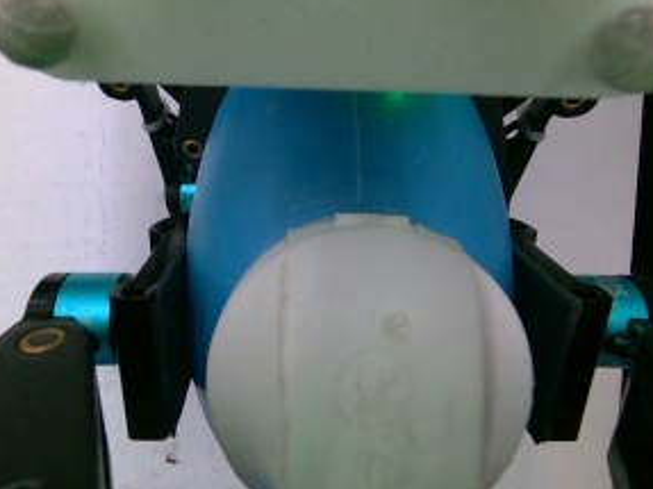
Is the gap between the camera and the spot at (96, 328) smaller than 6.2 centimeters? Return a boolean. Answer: false
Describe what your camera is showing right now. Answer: A blue plastic bottle with a rounded white cap is held between two black gripper pads. The gripper has black arms with shiny teal metal parts, and a pale surface is visible behind it. A pale green panel stretches across the top of the view.
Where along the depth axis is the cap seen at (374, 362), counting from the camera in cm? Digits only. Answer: 5.7
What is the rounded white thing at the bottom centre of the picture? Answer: A white plastic bottle cap
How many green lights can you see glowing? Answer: I can see one green light glowing.
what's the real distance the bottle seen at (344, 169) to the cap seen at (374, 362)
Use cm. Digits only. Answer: 3.2
